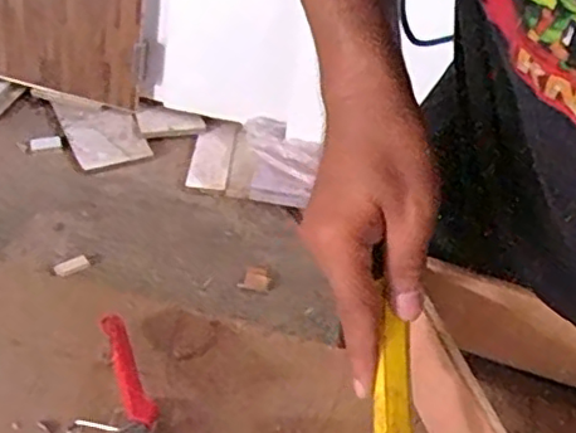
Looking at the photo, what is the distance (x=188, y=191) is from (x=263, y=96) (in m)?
0.32

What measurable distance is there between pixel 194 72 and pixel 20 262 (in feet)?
2.16

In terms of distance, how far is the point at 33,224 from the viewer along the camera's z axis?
1531mm

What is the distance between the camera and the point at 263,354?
524 mm

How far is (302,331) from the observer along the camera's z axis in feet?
4.88

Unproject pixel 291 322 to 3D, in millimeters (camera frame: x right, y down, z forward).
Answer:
(6, 227, 1491)

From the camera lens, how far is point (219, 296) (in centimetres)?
147.2

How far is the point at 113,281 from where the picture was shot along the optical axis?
4.713 ft

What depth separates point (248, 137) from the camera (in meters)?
1.75

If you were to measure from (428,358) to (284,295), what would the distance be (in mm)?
1071

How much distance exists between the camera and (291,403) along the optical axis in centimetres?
49.0

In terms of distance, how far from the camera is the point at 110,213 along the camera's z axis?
62.70 inches

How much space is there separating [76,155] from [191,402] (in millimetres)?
1304

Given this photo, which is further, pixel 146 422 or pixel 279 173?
pixel 279 173

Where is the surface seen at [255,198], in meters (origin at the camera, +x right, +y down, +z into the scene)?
(-0.074, -0.040, 1.589)

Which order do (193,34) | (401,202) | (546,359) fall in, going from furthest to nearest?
(193,34) > (546,359) > (401,202)

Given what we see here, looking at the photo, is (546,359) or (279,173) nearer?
(546,359)

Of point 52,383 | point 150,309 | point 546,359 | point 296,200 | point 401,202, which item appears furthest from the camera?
point 296,200

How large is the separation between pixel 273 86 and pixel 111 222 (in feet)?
1.74

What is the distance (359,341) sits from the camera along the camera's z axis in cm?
38.2

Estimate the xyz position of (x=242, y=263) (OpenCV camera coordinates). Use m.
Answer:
(-0.099, 0.102, 1.502)

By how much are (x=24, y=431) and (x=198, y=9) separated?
1.46 metres

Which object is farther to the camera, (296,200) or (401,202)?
(296,200)
